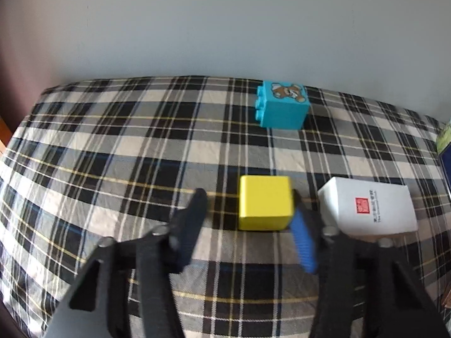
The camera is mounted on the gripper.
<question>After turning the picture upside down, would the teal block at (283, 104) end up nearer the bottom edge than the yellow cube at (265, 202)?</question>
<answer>yes</answer>
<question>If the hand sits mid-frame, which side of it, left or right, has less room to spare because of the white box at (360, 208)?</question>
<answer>right</answer>
